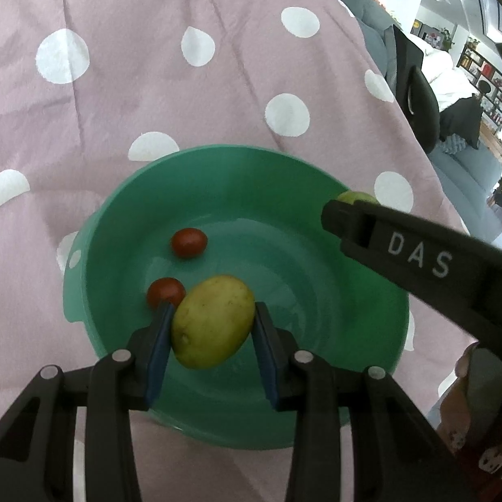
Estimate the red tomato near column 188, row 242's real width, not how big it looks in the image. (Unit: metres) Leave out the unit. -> 0.030
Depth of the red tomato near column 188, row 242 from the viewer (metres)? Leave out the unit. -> 0.197
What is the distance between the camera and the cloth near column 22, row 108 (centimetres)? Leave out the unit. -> 18.1
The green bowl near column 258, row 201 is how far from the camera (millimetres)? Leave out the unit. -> 222
